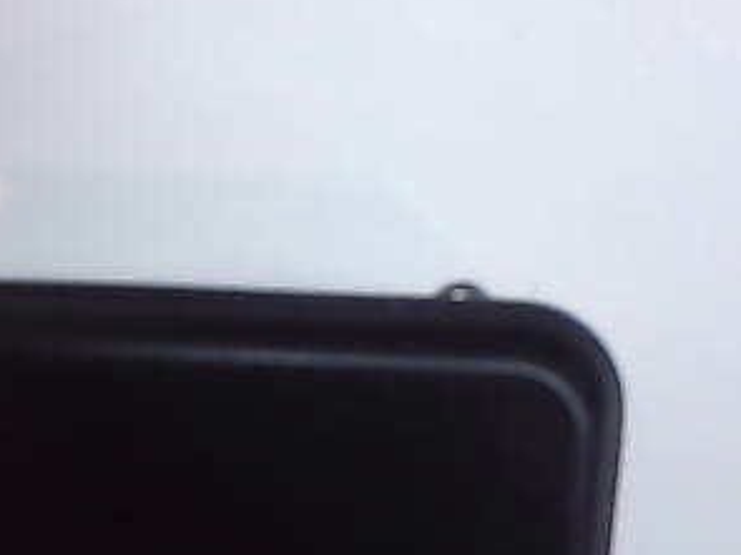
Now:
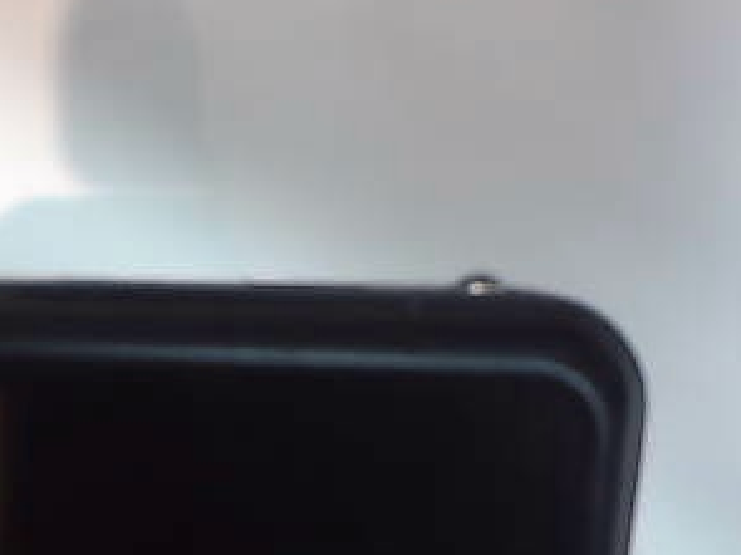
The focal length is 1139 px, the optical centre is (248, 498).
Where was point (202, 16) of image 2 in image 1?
out of view
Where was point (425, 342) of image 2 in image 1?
on the gripper
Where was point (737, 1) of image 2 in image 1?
out of view
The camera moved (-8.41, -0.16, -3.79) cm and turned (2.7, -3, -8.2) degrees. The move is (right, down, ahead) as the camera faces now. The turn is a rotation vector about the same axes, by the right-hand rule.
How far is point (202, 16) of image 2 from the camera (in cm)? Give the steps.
Same point in image 1: out of view, so can't triangulate
Estimated depth ≈ 13.1 cm
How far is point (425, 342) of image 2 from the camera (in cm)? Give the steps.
Same point in image 1: it moves with the camera, so can't triangulate
Estimated depth ≈ 7.5 cm
